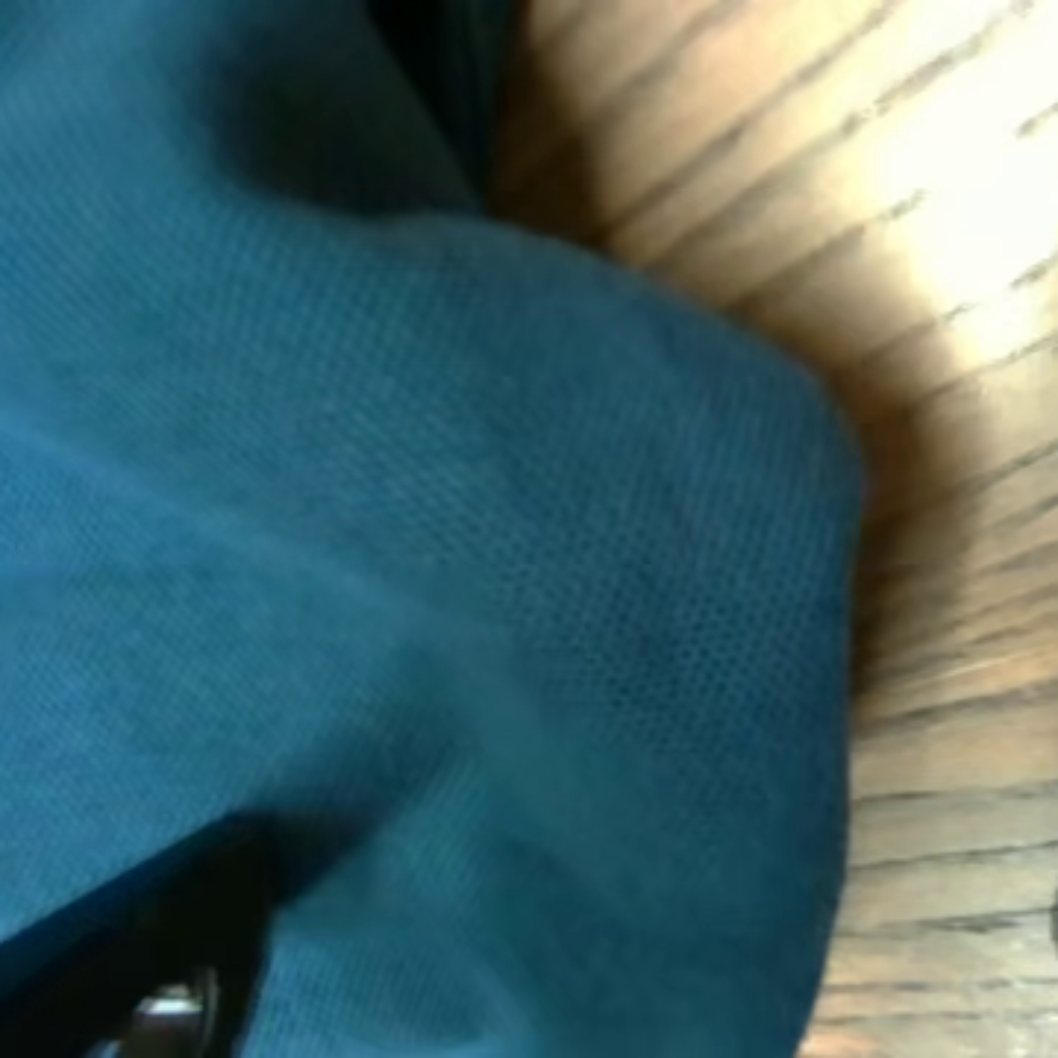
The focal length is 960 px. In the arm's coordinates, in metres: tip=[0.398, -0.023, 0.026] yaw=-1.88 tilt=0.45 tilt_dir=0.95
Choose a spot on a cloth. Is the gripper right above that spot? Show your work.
Cloth: at (121, 274)
Going straight down, the gripper lands at: (662, 874)
Gap right in the picture ≈ -0.044 m
Gap up in the picture ≈ 0.057 m
Picture right, in the arm's axes = (cos(yaw), sin(yaw)) = (cos(-1.88), sin(-1.88)) = (-0.304, -0.953)
Picture up, in the arm's axes = (-sin(yaw), cos(yaw)) = (0.953, -0.304)
Move = gap right × picture right + gap up × picture up = -0.044 × (-0.304, -0.953) + 0.057 × (0.953, -0.304) = (0.068, 0.025) m
New position = tip + move = (0.398, -0.023) + (0.068, 0.025) = (0.466, 0.002) m
Distance to move = √(0.068² + 0.025²) = 0.072 m
Lined up (within 0.02 m)? 0.072 ≥ 0.02, so no
